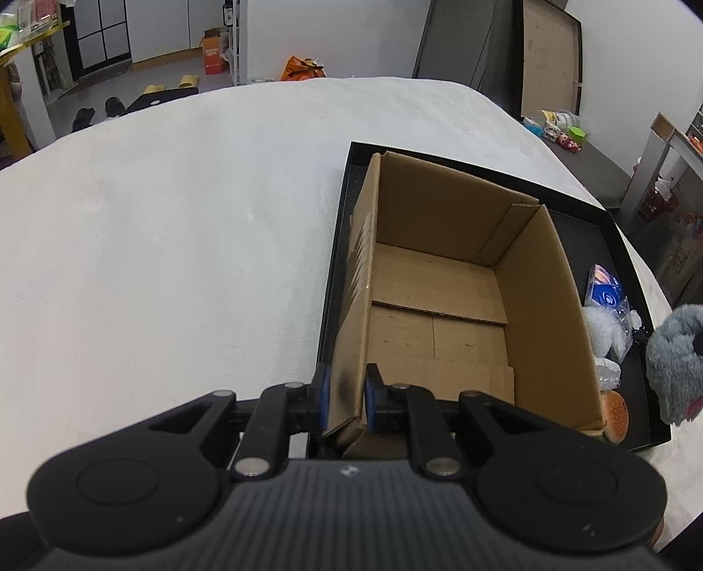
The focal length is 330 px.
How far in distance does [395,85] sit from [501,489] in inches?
28.41

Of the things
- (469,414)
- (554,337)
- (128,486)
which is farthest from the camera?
(554,337)

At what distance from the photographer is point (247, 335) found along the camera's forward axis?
25.6 centimetres

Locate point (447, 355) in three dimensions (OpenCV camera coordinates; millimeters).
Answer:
(79, 49, 246)

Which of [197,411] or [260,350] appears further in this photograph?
[260,350]

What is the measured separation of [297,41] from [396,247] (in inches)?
56.49

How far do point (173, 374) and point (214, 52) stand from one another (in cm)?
211.7

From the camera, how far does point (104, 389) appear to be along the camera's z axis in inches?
8.29

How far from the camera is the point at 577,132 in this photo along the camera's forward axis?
2.207 ft

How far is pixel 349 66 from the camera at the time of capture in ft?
4.429

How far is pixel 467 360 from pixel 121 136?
599 millimetres

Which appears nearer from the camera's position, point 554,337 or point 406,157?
point 554,337

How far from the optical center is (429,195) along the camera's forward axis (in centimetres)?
24.7

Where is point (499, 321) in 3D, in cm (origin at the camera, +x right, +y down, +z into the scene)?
(13.5, 2.5, 26.7)

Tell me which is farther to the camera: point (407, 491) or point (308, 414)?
point (308, 414)

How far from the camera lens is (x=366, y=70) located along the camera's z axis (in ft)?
4.616

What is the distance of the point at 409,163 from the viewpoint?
0.227 meters

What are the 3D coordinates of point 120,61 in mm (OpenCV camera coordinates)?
(-1995, -2042, 1793)

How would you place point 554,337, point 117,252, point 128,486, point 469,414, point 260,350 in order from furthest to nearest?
point 117,252
point 260,350
point 554,337
point 469,414
point 128,486

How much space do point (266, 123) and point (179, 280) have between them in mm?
301

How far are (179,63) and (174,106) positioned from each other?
2.048m

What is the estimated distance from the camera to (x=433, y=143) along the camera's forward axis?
46.0cm

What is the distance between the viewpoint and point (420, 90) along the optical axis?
1.924 ft
